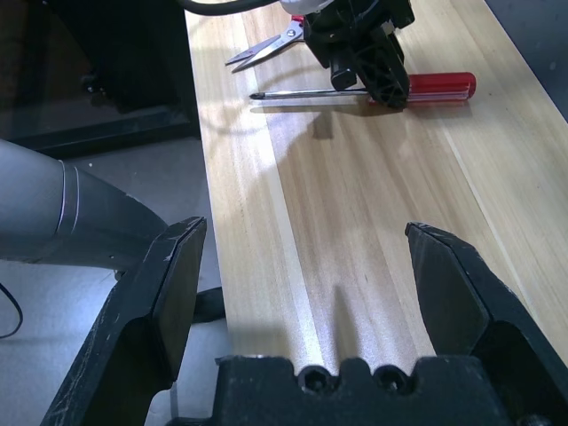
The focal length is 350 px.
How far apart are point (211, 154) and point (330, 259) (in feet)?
0.400

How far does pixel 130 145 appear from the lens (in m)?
1.012

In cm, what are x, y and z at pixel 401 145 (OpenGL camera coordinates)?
(9.7, 5.4, -27.6)

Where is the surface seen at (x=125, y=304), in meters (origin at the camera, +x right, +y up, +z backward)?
(-0.035, -0.021, -0.079)

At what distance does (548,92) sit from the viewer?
297 mm

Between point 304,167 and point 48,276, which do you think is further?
point 48,276

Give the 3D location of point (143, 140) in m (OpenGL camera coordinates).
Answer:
(-0.387, 0.208, -1.001)

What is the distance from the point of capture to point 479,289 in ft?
0.284

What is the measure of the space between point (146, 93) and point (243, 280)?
945mm

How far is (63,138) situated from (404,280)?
1.006 metres

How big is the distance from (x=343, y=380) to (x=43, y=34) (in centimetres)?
160.2

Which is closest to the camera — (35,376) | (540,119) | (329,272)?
(329,272)

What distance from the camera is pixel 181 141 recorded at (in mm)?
1035

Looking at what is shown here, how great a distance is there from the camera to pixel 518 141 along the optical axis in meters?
0.277

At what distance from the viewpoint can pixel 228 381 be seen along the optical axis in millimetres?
60

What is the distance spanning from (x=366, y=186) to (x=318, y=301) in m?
0.092

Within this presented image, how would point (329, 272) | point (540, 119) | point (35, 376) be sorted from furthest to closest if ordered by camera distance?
point (35, 376)
point (540, 119)
point (329, 272)

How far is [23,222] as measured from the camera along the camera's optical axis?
30.2 cm

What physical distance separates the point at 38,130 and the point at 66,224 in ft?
3.065

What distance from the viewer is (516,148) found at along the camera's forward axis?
0.274m

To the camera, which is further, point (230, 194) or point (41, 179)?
point (41, 179)

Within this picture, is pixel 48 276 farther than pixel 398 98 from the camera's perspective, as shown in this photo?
Yes

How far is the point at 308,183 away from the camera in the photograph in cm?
26.3
